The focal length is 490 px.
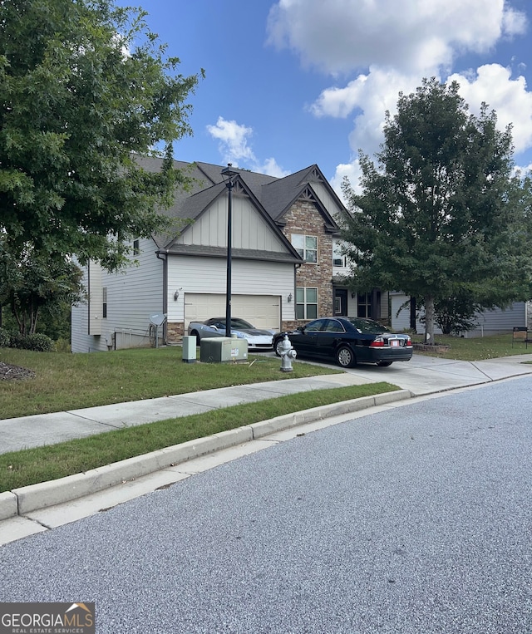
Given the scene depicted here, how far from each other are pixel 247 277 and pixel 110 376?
42.3ft

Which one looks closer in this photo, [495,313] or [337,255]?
[337,255]

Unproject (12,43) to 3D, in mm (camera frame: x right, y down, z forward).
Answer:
(-4286, -4615, 8312)

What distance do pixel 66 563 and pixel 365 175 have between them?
18.8 meters

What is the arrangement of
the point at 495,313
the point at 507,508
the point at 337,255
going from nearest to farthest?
the point at 507,508 < the point at 337,255 < the point at 495,313

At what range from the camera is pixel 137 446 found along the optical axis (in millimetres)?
5496

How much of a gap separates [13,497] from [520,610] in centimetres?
380

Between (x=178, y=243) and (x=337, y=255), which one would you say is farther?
(x=337, y=255)

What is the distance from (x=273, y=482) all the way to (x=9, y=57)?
8.56 metres

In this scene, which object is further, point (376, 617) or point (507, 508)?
point (507, 508)

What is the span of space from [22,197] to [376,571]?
6.92 m

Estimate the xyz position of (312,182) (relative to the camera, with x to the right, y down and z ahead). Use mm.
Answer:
(2613, -7493, 27406)

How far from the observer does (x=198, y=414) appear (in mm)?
7215

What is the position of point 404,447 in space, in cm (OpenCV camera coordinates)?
(173, 163, 615)

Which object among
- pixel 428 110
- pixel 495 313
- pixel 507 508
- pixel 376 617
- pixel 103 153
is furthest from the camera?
pixel 495 313

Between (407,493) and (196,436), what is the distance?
266cm

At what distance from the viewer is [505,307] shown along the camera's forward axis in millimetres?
25891

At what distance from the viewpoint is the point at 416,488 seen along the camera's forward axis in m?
4.73

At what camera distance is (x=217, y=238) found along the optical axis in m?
21.5

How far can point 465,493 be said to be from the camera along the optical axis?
4.56 m

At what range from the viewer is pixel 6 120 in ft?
26.0

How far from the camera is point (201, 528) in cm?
389

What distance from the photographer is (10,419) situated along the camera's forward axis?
6785 mm
